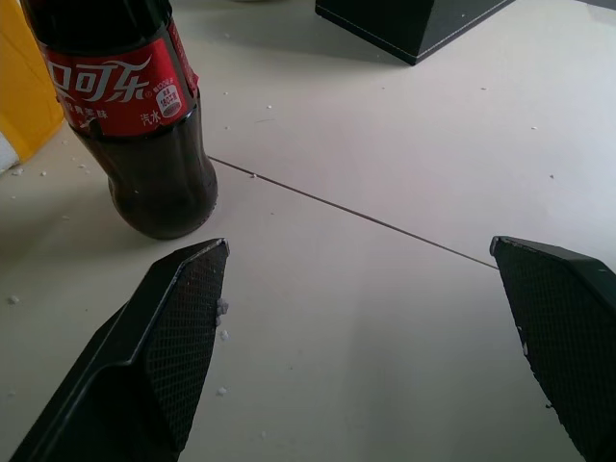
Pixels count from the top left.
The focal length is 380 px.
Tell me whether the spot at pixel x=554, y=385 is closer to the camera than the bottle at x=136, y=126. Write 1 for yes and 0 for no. 1
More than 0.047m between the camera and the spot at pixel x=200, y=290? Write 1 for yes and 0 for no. 1
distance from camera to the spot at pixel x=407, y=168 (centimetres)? 26.4cm
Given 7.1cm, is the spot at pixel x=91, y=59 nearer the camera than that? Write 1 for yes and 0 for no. 0
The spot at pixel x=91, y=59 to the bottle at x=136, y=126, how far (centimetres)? 3.0cm
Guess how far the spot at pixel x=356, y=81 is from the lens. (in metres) 0.321m
